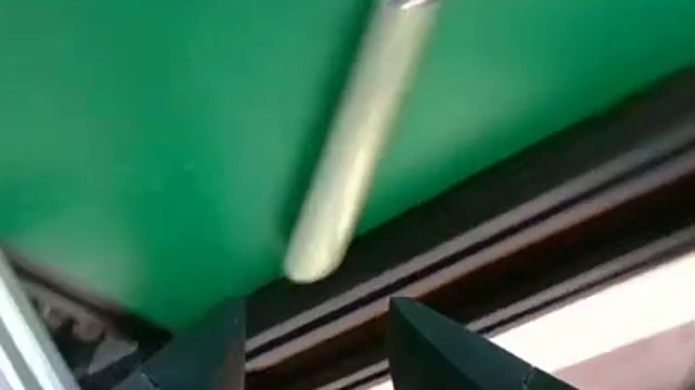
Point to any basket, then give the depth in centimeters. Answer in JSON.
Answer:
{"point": null, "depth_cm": null}
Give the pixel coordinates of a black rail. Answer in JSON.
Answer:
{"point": [538, 220]}
